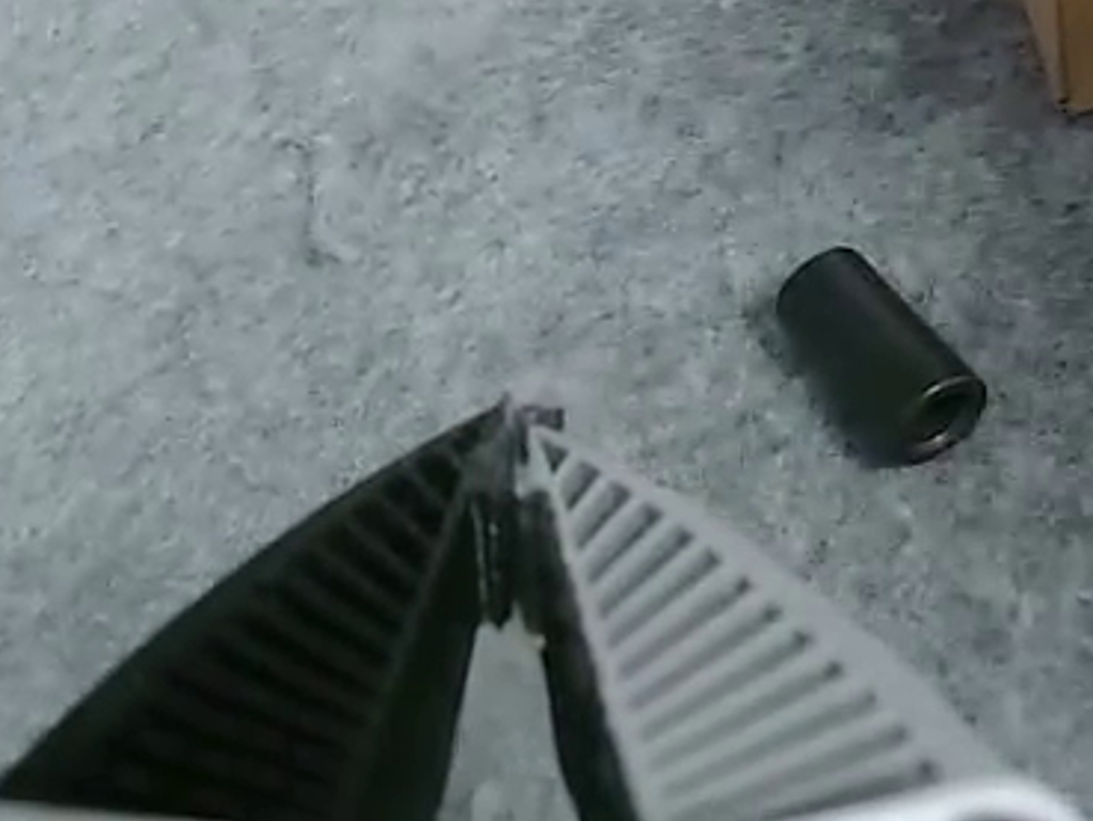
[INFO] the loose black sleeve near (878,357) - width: 2.2 centimetres
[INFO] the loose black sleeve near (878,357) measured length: 3.7 centimetres
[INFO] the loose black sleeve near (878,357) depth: 20.4 centimetres
